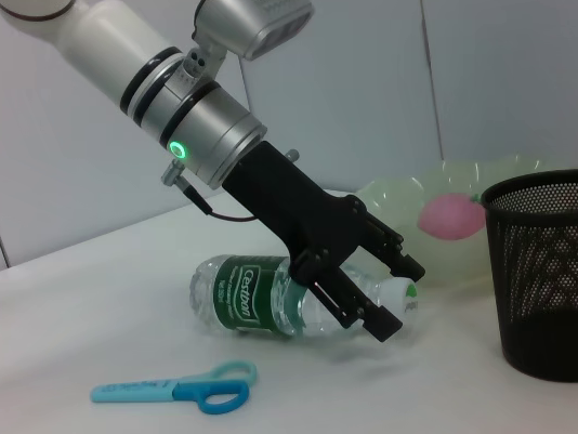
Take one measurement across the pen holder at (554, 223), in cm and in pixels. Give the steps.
Real size: about 12.9 cm
Opposite edges: (553, 172), (553, 380)
Size in pixels = 380 - 172 = 208 px
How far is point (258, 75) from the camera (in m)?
0.989
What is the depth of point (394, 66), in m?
0.747
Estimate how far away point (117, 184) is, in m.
0.951
